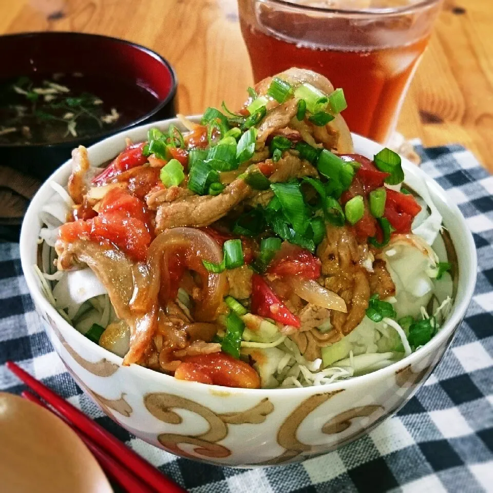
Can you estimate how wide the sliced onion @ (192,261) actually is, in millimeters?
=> 26 millimeters
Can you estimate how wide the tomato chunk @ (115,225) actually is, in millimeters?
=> 22 millimeters
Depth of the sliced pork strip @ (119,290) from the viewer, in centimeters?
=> 30 centimeters
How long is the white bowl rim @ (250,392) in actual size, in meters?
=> 0.15 meters
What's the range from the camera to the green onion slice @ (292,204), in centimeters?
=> 30 centimeters
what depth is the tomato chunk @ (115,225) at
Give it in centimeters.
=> 31 centimeters
